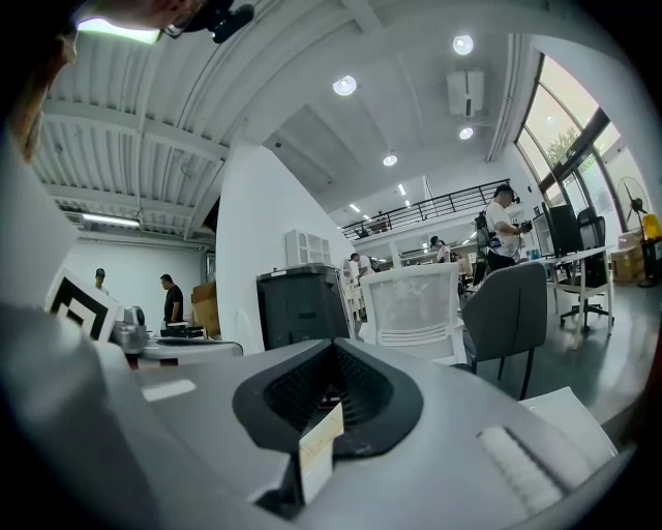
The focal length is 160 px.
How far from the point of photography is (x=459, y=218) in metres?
3.853

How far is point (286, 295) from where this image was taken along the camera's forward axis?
102.1cm

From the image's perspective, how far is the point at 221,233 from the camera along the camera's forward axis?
1.019 metres

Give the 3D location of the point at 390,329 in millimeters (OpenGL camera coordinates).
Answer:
(277, -318, -691)

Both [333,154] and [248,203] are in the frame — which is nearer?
[248,203]

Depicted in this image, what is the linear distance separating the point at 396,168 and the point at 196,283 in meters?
6.991

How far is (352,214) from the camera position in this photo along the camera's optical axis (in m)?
6.541

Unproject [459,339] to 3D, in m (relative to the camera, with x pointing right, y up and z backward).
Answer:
(0.598, -0.356, -0.573)

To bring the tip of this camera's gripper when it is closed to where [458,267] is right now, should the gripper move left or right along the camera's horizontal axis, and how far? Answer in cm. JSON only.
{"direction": "right", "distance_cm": 52.8}

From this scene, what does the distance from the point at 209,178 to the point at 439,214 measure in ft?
19.250

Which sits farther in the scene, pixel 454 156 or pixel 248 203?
pixel 454 156

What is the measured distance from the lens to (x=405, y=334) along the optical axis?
0.661 meters

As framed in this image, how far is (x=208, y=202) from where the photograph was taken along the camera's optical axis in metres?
1.938

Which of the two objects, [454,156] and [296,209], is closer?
[296,209]

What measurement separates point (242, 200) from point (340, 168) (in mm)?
5317

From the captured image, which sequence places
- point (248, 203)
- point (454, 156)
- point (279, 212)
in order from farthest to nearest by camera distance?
point (454, 156)
point (279, 212)
point (248, 203)

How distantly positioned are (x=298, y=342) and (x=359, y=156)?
5905 mm

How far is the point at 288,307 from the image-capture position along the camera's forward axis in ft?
3.298

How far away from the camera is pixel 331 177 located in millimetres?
5812

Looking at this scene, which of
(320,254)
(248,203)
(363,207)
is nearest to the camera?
(248,203)

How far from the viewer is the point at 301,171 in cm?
528.4

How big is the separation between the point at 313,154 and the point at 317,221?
10.057ft

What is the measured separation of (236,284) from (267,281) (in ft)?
0.715

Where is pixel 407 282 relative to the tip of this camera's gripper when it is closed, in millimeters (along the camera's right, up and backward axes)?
(318, -25, -509)

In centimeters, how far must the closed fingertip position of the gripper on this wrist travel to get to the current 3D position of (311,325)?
91.2

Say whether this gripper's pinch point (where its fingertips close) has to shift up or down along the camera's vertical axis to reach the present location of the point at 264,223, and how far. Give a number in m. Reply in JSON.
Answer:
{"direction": "up", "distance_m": 0.660}

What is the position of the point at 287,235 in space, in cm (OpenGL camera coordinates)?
(-78.4, 48.2, -259.2)
